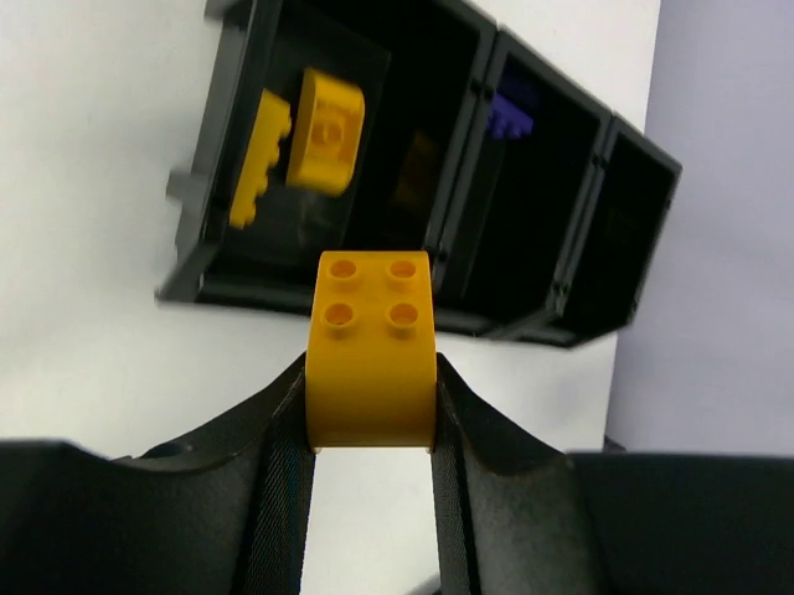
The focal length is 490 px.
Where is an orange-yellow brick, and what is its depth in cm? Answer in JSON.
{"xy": [370, 353], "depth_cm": 12.0}
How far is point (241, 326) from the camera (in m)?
0.288
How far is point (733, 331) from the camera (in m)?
0.499
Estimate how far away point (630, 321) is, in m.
0.412
